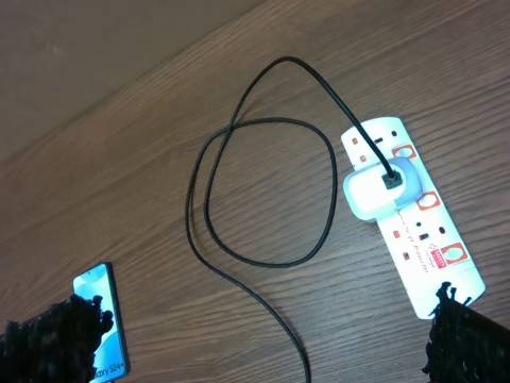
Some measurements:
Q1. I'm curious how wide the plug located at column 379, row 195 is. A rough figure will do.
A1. ~0.07 m.

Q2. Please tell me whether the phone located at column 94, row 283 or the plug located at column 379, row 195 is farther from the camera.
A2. The phone.

